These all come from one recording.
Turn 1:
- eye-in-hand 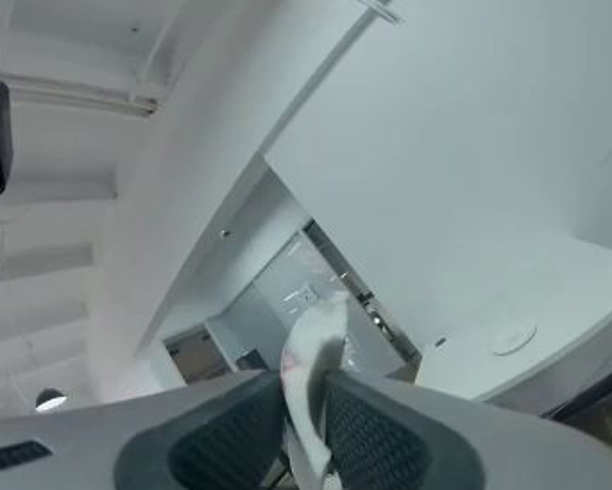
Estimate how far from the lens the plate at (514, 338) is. About 0.66m.
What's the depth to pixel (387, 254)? Somewhere near 1.29m.
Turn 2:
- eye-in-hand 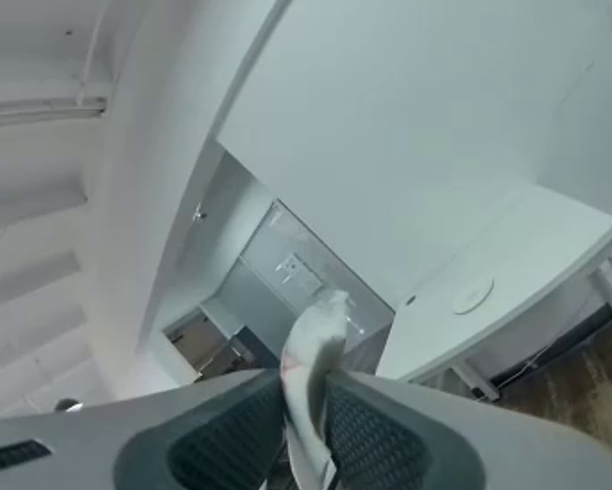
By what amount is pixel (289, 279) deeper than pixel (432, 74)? Around 3.32m, I think.
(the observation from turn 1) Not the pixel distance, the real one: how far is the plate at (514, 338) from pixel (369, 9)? My estimate is 1.53m.
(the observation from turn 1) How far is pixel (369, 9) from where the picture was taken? The camera is 1.07m from pixel (369, 9).
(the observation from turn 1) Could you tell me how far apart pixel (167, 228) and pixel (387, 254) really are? Somewhere around 1.84m.
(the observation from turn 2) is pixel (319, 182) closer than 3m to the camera Yep
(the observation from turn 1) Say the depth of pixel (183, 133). Estimated at 1.91m.
